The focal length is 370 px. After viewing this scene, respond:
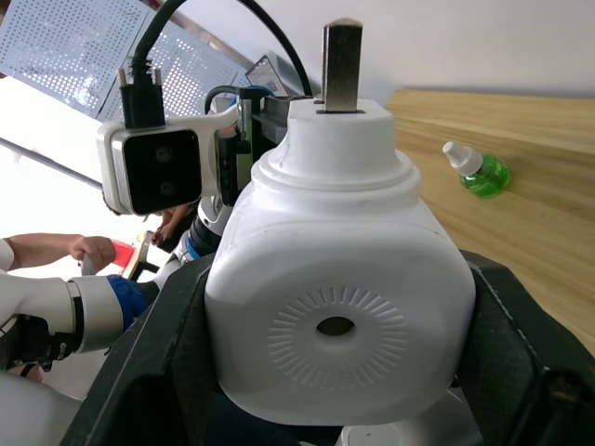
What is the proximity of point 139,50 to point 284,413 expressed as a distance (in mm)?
167

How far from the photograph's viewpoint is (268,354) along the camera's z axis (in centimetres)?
7.8

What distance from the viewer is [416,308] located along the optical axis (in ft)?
0.234

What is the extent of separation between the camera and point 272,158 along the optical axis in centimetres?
8.2

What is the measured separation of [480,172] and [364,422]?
0.377 meters

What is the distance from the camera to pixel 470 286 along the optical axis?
0.072 meters

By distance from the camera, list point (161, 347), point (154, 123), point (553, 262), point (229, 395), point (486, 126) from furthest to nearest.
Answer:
1. point (486, 126)
2. point (553, 262)
3. point (154, 123)
4. point (229, 395)
5. point (161, 347)

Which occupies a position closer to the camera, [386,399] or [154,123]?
[386,399]

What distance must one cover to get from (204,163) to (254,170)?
12.1cm

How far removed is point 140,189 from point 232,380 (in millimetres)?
127

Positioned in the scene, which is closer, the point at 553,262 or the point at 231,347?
the point at 231,347

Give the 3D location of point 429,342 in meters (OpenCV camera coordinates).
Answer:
(0.027, 0.025, 0.075)

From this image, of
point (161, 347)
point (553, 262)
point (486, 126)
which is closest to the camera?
point (161, 347)

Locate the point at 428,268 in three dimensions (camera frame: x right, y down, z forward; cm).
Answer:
(2.5, 0.9, 6.8)

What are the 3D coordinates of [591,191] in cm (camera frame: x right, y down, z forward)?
(28.4, -3.1, 34.5)

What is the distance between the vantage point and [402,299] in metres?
0.071

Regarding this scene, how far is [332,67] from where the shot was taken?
69 millimetres

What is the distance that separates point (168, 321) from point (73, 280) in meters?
0.309

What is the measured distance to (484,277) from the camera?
0.075 m

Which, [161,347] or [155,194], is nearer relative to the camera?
[161,347]

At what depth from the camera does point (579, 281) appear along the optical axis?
323 millimetres

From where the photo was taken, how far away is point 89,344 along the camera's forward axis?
30.9 centimetres

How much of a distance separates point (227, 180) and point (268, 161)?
0.123m
